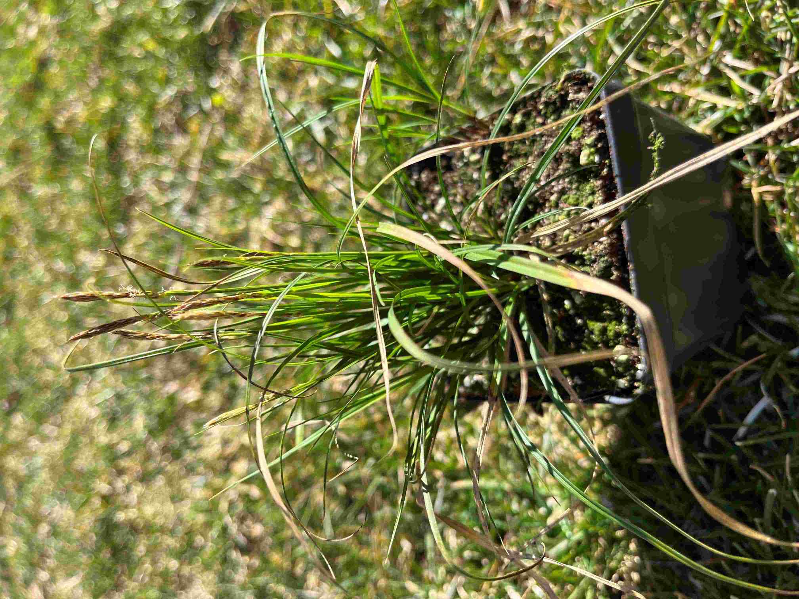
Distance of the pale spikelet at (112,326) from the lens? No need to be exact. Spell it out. Twenty-three centimetres
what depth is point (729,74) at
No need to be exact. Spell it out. Thirty-two centimetres
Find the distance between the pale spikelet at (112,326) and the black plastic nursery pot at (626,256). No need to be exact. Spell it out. Fifteen centimetres
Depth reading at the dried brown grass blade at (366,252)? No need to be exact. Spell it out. Twenty-two centimetres
